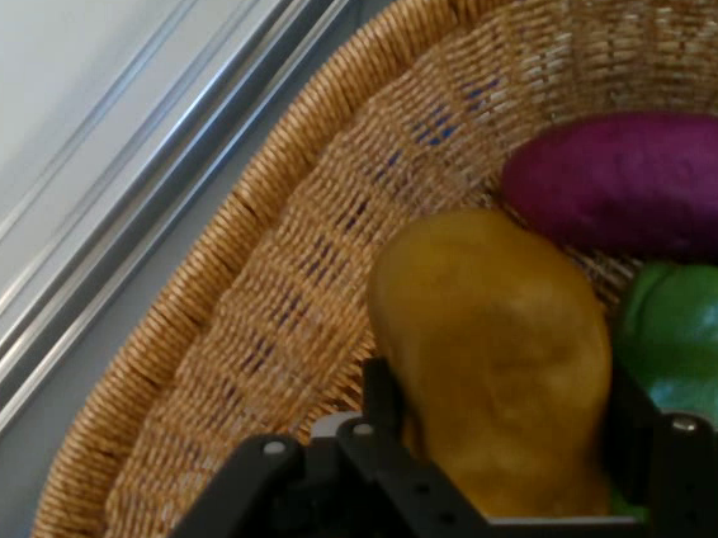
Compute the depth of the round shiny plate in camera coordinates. The camera can't see the round shiny plate from here.
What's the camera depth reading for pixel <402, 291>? The camera is 16.8 centimetres from pixel <402, 291>.
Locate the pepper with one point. <691, 349>
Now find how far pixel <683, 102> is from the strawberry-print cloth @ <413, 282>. This photo doesn't show any strawberry-print cloth.
